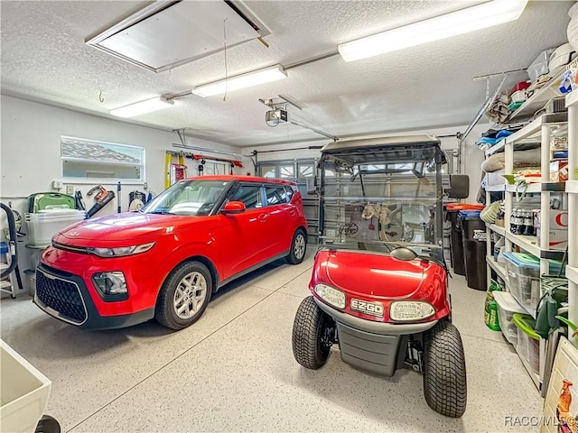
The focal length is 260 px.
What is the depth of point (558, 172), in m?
1.634
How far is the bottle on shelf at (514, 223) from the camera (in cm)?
225.6
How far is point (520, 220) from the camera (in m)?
2.158
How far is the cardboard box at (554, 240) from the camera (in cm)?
180.1
